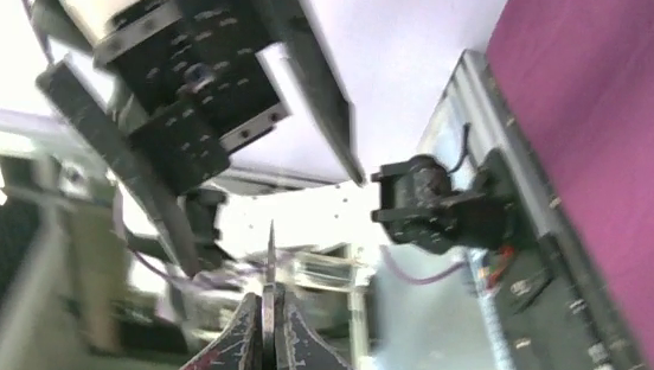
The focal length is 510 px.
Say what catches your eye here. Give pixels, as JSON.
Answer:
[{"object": "thin steel blade", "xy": [269, 280]}]

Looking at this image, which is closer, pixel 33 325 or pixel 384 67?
pixel 384 67

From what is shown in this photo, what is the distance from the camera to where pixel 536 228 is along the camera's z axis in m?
0.523

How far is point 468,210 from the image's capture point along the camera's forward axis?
1.773ft

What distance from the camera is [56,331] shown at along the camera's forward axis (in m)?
3.755

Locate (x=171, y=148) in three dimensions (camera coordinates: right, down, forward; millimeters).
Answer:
(-88, -20, 285)

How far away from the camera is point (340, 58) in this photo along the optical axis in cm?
79.5

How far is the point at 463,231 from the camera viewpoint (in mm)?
541

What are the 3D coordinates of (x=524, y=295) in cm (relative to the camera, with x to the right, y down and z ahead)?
(19.5, 11.1, 51.8)

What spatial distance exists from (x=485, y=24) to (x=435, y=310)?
0.411m

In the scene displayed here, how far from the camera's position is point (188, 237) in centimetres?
25.6

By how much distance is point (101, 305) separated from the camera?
3959 millimetres

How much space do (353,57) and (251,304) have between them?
70.8 cm

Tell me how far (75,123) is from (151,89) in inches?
1.92

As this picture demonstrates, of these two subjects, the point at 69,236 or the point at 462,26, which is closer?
the point at 462,26

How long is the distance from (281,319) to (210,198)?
0.513 metres

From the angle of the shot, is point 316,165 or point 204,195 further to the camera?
point 316,165

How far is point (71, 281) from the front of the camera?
389.4 centimetres
